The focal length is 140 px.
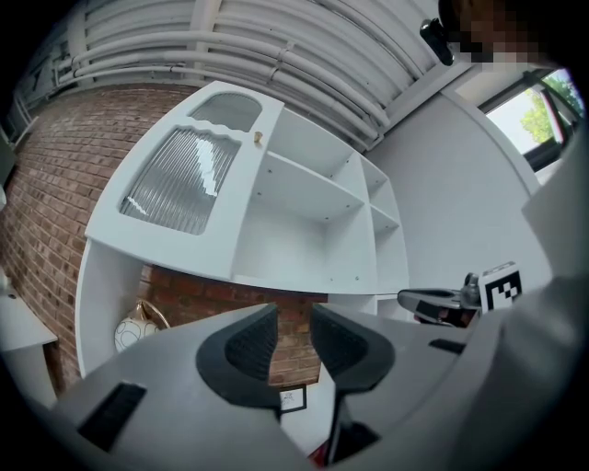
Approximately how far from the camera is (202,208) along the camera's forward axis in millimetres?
216

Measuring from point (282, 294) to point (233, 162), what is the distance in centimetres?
50.6

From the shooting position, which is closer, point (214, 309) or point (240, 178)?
point (240, 178)

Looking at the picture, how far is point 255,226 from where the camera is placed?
0.513 metres

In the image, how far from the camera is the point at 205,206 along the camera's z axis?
0.220 metres

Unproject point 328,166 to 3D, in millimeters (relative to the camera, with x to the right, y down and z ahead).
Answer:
(183, -375, 700)

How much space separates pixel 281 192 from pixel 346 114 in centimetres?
99.7

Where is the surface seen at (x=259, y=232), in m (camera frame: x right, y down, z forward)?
(-0.133, -0.013, 0.515)

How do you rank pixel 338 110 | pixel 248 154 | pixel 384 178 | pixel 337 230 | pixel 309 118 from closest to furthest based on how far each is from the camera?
pixel 248 154 → pixel 337 230 → pixel 384 178 → pixel 338 110 → pixel 309 118

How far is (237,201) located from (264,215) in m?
0.300

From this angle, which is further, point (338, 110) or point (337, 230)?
point (338, 110)

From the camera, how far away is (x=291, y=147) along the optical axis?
0.611 meters

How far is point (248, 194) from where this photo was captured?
0.845 ft

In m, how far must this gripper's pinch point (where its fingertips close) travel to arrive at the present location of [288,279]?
0.424

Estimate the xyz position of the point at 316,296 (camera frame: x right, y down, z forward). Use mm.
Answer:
(103, 289, 623)

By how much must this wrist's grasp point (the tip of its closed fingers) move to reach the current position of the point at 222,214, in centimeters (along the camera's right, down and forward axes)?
(-13.3, -9.0, 11.5)

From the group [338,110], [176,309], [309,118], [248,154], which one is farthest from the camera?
[309,118]

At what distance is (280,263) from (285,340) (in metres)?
0.338

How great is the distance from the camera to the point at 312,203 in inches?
20.84

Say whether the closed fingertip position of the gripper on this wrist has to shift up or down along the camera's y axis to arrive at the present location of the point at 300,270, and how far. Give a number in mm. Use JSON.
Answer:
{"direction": "down", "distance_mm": 89}

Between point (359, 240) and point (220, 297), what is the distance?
0.544m

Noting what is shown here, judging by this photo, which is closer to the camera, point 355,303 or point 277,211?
point 355,303

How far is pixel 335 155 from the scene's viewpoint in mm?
625

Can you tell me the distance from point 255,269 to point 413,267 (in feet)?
3.221

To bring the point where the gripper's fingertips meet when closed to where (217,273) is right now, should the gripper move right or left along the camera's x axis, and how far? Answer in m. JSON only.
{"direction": "left", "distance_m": 0.126}

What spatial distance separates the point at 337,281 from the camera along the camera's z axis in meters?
0.516

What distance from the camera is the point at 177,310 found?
1.201 ft
